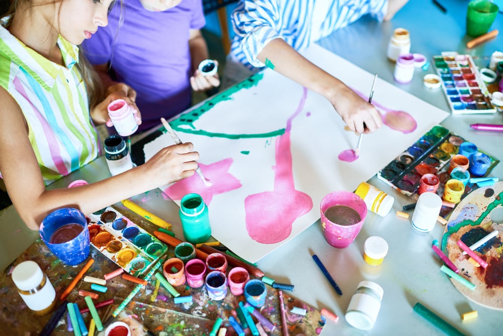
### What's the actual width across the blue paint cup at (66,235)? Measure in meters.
Around 0.070 m, I'd say.

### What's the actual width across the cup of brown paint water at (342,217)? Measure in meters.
Around 0.070 m, I'd say.

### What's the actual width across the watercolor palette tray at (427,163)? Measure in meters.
Around 0.184 m, I'd say.

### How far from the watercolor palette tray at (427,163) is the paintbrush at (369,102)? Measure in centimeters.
Around 14.9 cm, point to point.

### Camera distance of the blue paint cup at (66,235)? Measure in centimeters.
Its depth is about 99.4 cm.

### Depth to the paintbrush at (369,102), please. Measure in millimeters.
The camera is 1142 mm from the paintbrush at (369,102).

